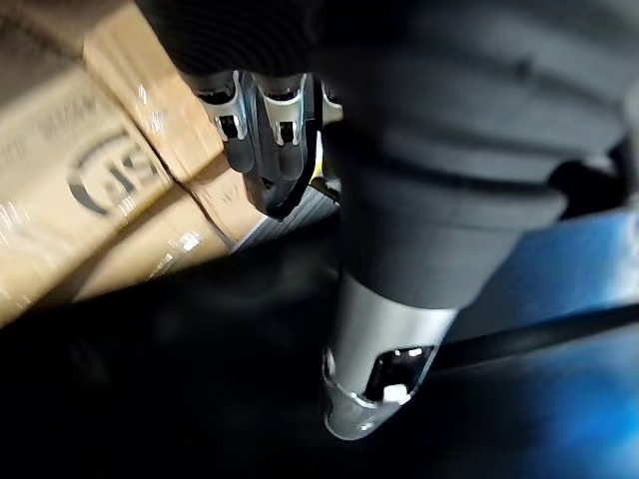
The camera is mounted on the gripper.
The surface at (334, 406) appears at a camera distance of 10.5 centimeters.
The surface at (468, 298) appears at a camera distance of 7.0 centimeters.
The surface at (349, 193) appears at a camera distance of 6.5 centimeters.
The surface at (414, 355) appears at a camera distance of 8.1 centimeters.
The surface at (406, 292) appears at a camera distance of 6.9 centimeters.
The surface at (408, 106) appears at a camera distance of 4.9 centimeters.
